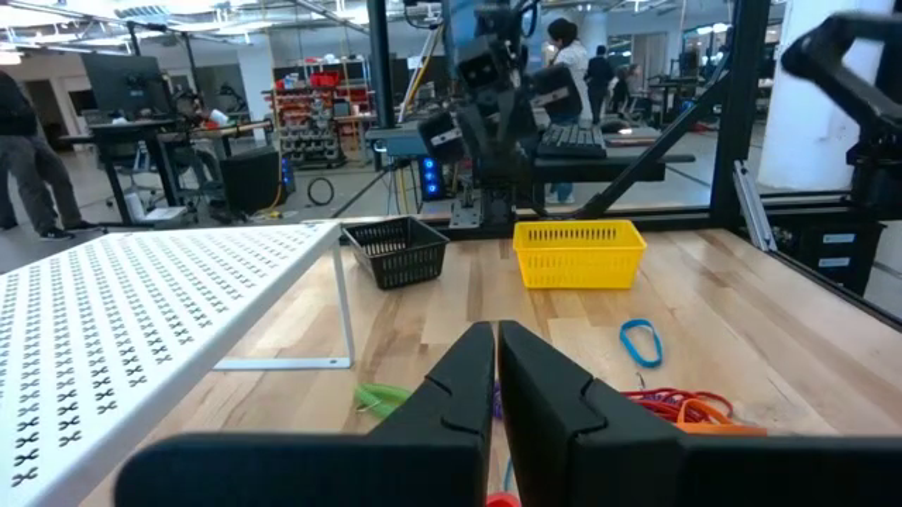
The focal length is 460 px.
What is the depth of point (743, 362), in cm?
39.3
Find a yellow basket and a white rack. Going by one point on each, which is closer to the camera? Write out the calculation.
Yellow basket: at (578, 254), depth: about 53.4 cm
White rack: at (130, 310), depth: about 25.3 cm
Compare the depths: 25.3 < 53.4
Answer: white rack
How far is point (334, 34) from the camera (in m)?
3.916
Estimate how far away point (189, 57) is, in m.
3.813
